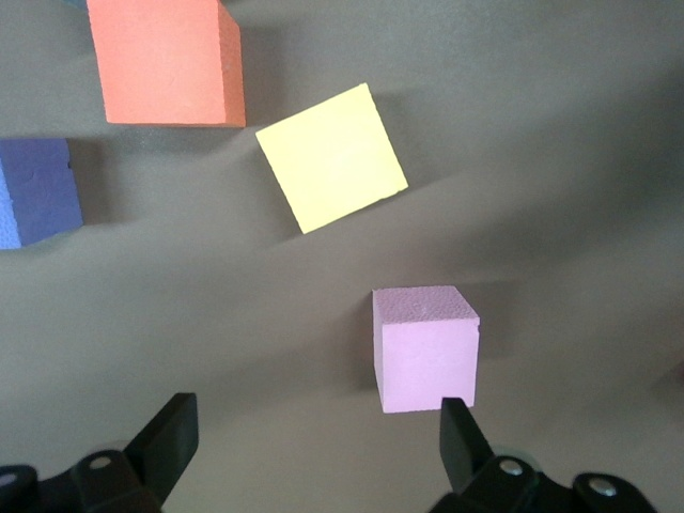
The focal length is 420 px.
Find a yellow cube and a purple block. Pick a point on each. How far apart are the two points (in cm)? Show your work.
Yellow cube: at (331, 155), depth ≈ 22.1 cm
Purple block: at (425, 328), depth ≈ 25.2 cm
Offset in the image plane ≈ 11.2 cm
Depth offset = 25.2 - 22.1 = 3.1 cm
Straight-line distance = √(offset in the image plane² + depth offset²) = √(11.2² + 3.1²) = 11.6 cm
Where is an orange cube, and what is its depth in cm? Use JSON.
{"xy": [169, 53], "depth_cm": 20.4}
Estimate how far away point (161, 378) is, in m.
0.321
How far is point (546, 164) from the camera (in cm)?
28.4
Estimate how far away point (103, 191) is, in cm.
27.9
